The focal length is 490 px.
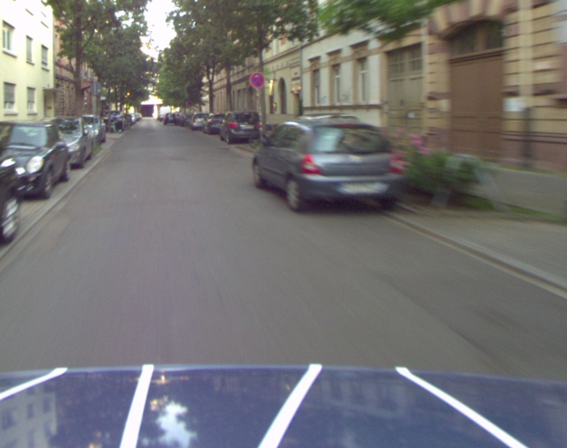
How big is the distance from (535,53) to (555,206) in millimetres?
4585

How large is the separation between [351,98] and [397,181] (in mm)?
14452

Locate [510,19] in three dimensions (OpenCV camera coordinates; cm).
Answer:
(500, -473, 1232)

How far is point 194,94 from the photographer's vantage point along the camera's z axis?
49626 millimetres

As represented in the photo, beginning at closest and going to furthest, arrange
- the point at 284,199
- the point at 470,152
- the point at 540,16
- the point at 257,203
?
the point at 284,199
the point at 257,203
the point at 540,16
the point at 470,152

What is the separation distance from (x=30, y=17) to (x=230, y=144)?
42.6 feet

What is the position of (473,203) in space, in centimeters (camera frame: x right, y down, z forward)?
(292, -44, 930)

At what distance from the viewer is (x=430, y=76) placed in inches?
613

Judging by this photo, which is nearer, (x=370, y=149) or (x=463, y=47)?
(x=370, y=149)

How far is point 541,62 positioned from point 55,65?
91.2ft

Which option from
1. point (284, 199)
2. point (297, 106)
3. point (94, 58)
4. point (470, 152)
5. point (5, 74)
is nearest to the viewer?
point (284, 199)

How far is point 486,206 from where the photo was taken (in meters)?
9.15

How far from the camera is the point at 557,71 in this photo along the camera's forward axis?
456 inches

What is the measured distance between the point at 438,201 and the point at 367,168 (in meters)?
1.49

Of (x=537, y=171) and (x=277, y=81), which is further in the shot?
(x=277, y=81)

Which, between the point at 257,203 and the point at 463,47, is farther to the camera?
the point at 463,47

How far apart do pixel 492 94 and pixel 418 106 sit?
3.45m

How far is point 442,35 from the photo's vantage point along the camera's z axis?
14.8 meters

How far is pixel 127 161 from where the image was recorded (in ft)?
54.1

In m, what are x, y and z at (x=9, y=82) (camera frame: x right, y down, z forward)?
(-12.37, -6.15, 19.65)

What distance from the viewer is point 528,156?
12483 millimetres

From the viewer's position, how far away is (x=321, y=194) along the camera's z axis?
7432 millimetres

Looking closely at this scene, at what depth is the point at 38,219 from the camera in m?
7.40
